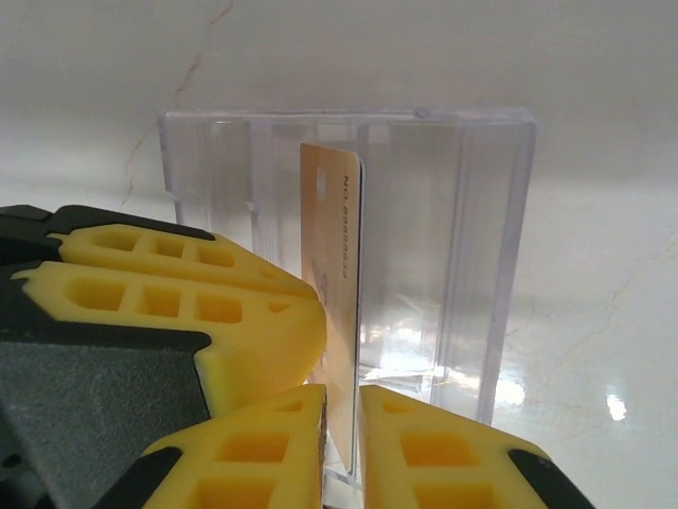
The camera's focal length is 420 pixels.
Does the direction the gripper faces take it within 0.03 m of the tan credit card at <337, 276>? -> Yes.
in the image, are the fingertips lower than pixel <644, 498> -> No.
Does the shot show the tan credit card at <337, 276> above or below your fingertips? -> Above.
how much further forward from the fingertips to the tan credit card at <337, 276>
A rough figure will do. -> Roughly 3 cm.
